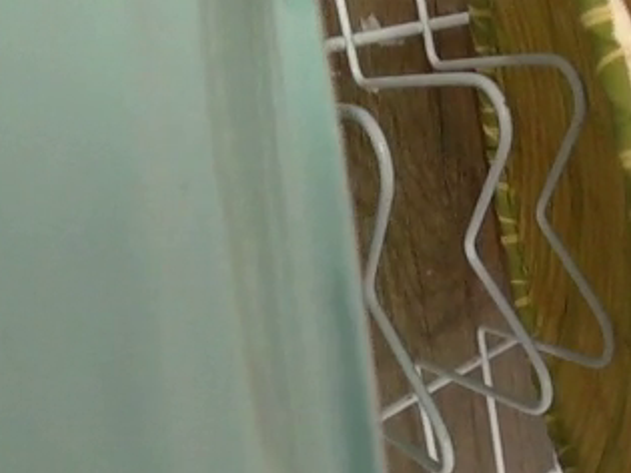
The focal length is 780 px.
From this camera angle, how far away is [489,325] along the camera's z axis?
29.6 cm

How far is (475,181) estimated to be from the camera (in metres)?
0.284

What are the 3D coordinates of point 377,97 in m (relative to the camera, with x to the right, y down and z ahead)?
(0.021, -0.045, 0.255)

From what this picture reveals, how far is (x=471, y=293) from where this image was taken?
288 millimetres

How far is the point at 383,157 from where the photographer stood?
25.5 cm

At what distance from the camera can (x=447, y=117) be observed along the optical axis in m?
0.274

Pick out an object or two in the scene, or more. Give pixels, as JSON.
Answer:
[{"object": "bent wire tines", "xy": [479, 261]}]

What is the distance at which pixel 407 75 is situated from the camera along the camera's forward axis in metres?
0.260

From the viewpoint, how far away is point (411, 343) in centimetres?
27.2

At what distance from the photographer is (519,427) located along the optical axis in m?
0.311
